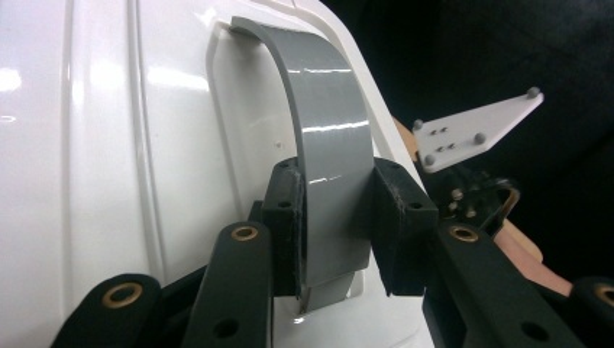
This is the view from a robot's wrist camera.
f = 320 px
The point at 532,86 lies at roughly 1.092 meters from the camera.
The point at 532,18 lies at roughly 1.054 meters from the camera.
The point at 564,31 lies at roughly 1.015 meters from the camera.
